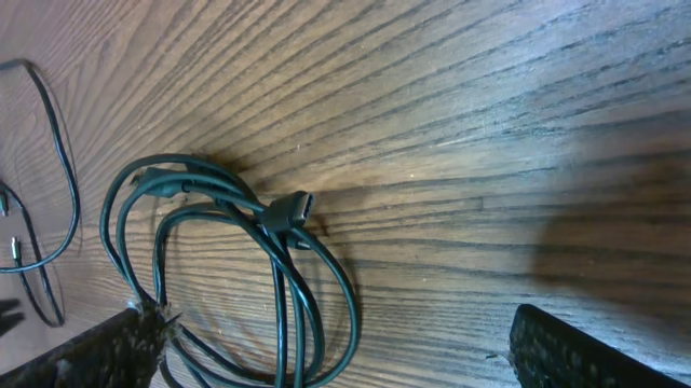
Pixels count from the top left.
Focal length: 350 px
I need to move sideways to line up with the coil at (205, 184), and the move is 6.8cm left.
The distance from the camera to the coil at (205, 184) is 17.4cm.
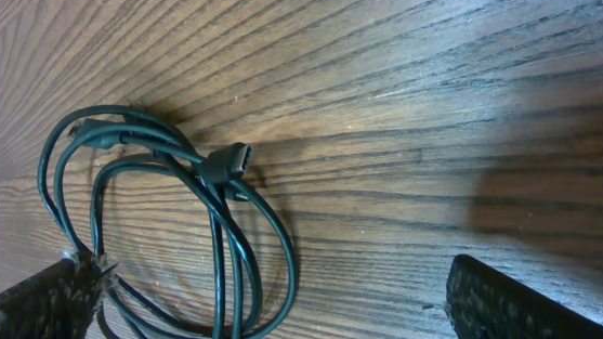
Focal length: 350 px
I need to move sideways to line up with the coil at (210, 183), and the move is 2.9cm left.
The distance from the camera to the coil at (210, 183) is 14.9cm.
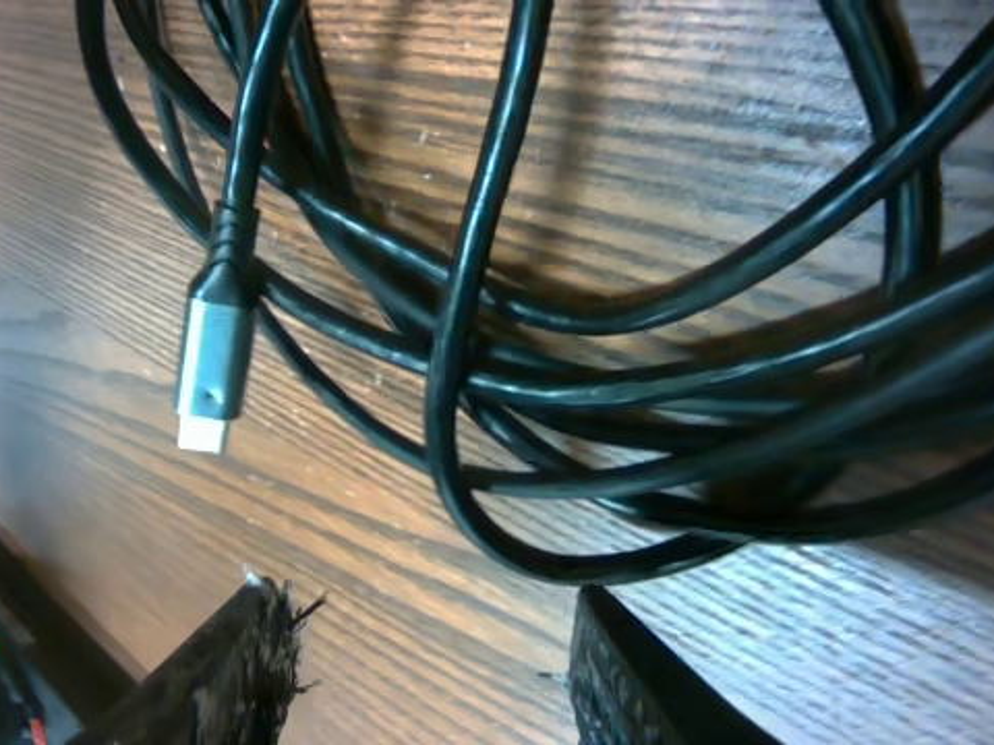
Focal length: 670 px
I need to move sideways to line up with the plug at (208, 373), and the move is 3.8cm left.
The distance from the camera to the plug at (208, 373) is 11.0cm.
